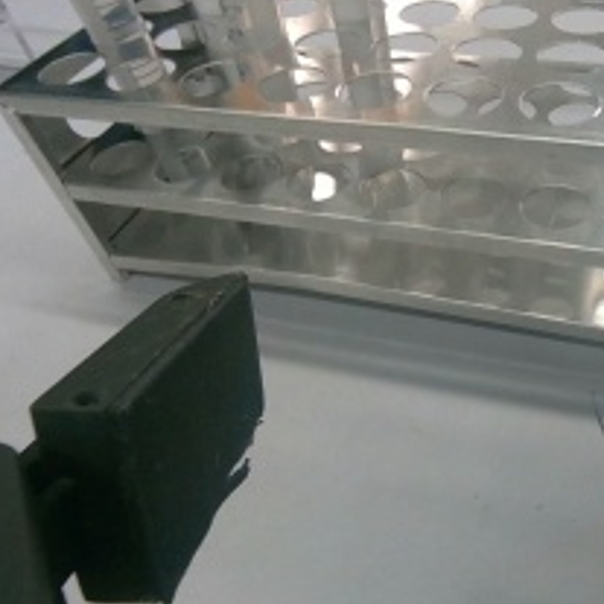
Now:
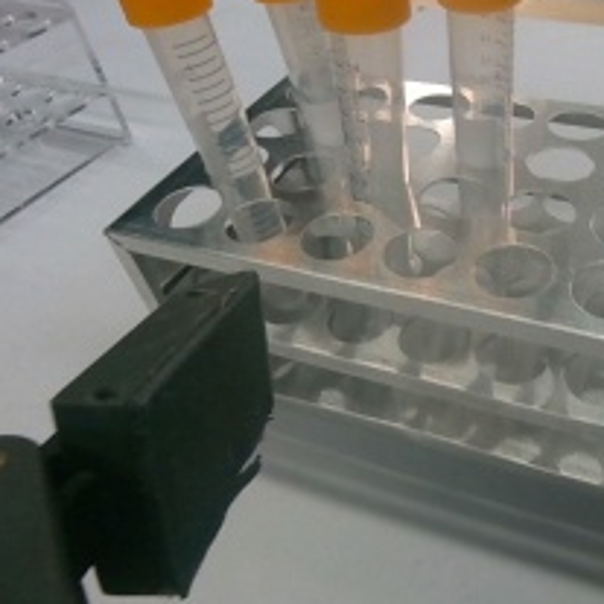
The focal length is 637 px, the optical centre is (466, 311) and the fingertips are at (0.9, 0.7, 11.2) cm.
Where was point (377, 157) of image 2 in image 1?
[255, 19]
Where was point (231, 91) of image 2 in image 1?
out of view
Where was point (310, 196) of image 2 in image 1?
[192, 51]
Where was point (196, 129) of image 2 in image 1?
[81, 5]
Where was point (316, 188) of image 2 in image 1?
[199, 45]
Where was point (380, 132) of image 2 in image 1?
out of view
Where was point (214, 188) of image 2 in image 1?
[99, 53]
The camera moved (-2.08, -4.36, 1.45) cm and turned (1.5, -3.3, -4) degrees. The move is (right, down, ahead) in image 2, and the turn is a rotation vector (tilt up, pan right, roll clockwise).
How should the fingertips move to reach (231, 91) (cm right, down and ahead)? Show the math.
Match in image 1: out of view, so can't triangulate
Depth ≈ 17.3 cm
Right of the camera = (x - centre x) * depth / focal length = (231 - 466) * 17.3 / 637 = -6.4 cm
Down from the camera = (y - centre y) * depth / focal length = (91 - 311) * 17.3 / 637 = -6.0 cm
From the fingertips = (right, down, depth) - fingertips = (-6.4, -6.0, 17.3) - (0.9, 0.7, 11.2) = (-7.3, -6.7, 6.1) cm
Is that point where the fingertips would close? no
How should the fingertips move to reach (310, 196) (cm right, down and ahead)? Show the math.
Match in image 1: (192, 51)
Lens distortion: small
Corrected for the turn = (192, 51) rotated by (-1.5, 3.3, 4) degrees = (254, 59)
Shift in y = 59 - 196 = -137 px
Pixels from centre = 59 - 311 = -252 px
Depth = (focal length * move down - pixels from centre * move ahead) / shift = (637 * (-4.36) - (-252) * 1.45) / (-137) = (-2777.32 - (-365.4)) / (-137) = -2411.92 / (-137) = 17.6 cm
Right of the camera = (x - centre x) * depth / focal length = (310 - 466) * 17.6 / 637 = -4.3 cm
Down from the camera = (y - centre y) * depth / focal length = (196 - 311) * 17.6 / 637 = -3.2 cm
From the fingertips = (right, down, depth) - fingertips = (-4.3, -3.2, 17.6) - (0.9, 0.7, 11.2) = (-5.2, -3.9, 6.4) cm
Is that point where the fingertips would close? no
